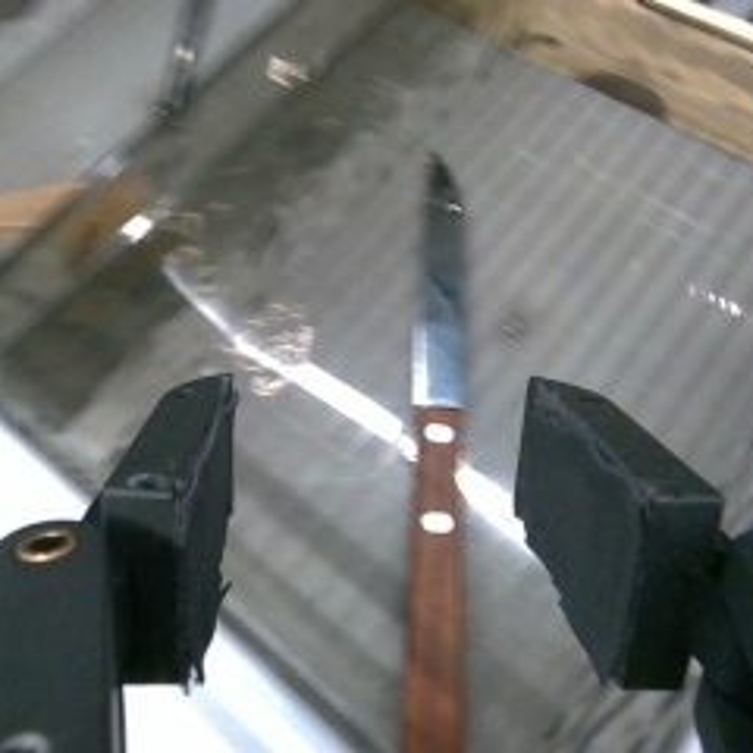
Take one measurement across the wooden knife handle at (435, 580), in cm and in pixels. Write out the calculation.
Real size ≈ 1.5 cm
Endpoints: (409, 580), (462, 580)
Apparent size = 462 − 409 = 53 px
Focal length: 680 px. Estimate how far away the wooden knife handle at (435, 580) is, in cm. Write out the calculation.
Depth = focal length × real size / apparent size = 680 × 1.5 / 53 = 19.2 cm
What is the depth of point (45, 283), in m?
0.18
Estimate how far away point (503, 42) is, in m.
0.28
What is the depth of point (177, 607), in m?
0.07
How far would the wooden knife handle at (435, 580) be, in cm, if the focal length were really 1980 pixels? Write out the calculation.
Depth = focal length × real size / apparent size = 1980 × 1.5 / 53 = 56.0 cm
